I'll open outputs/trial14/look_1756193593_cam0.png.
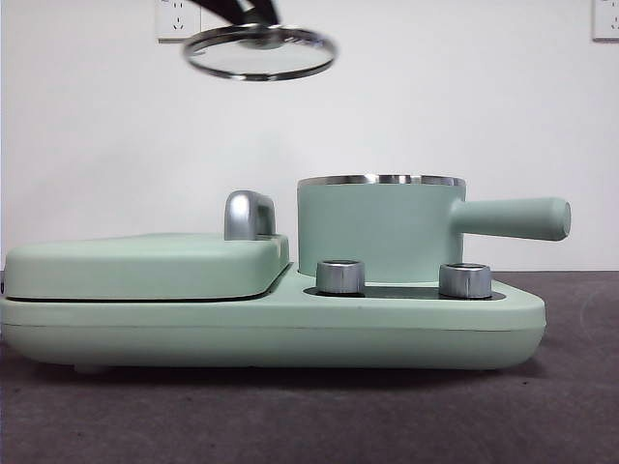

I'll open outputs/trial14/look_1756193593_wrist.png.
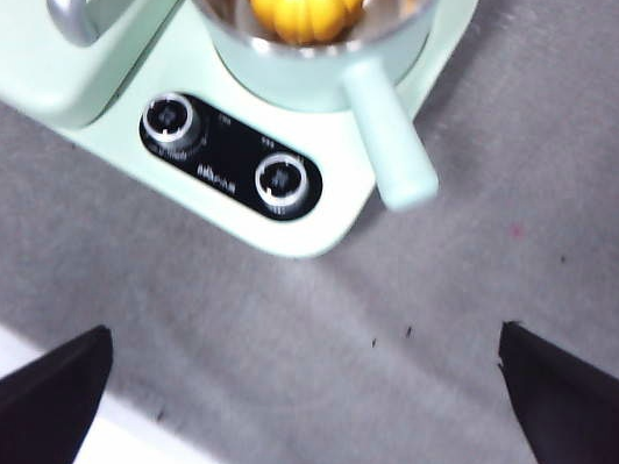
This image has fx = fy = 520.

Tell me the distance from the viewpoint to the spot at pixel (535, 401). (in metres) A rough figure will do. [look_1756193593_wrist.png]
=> Approximately 0.11m.
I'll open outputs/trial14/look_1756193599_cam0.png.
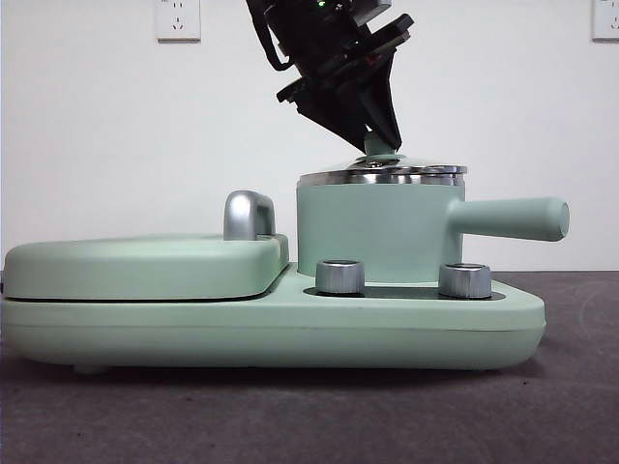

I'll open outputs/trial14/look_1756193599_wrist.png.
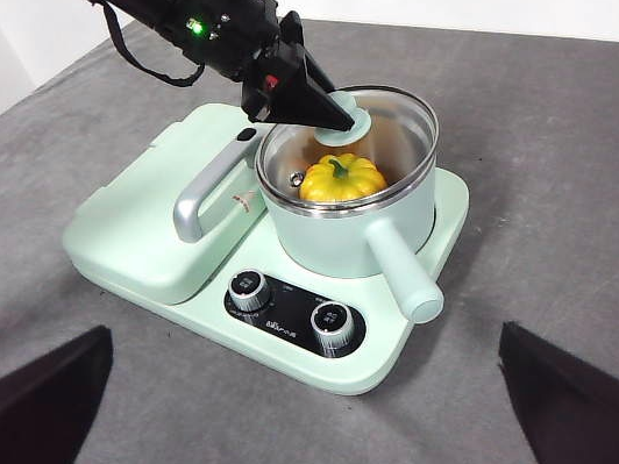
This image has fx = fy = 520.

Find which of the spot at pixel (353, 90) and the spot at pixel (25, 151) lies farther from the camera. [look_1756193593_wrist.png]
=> The spot at pixel (25, 151).
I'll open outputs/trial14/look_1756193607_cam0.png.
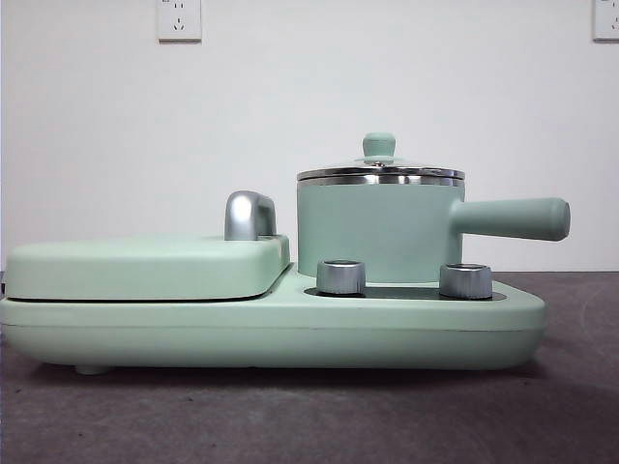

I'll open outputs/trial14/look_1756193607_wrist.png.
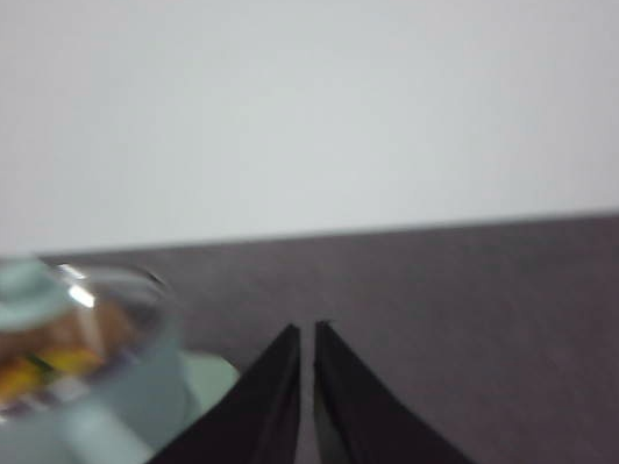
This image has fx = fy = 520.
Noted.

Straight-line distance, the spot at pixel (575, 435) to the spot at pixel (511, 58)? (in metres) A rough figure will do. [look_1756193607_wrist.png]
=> Approximately 0.45m.
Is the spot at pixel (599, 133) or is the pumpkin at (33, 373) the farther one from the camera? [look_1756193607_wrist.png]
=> The spot at pixel (599, 133).
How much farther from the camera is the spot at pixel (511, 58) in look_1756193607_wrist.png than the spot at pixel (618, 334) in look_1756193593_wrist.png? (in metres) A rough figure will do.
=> 0.27m.
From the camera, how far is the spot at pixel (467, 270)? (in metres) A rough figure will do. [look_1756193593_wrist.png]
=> Approximately 0.39m.
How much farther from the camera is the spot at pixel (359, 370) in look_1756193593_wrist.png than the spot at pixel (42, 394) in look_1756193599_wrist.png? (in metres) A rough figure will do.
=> 0.28m.
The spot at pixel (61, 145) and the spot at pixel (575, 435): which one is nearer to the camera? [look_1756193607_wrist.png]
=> The spot at pixel (575, 435).
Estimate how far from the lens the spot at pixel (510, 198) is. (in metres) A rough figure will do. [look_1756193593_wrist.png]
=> Approximately 0.39m.
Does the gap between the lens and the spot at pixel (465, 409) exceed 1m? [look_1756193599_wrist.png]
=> No.
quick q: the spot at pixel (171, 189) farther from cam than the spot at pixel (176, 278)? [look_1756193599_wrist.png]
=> Yes.
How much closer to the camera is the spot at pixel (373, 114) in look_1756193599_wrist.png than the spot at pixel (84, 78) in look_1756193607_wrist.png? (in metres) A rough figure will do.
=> 0.27m.
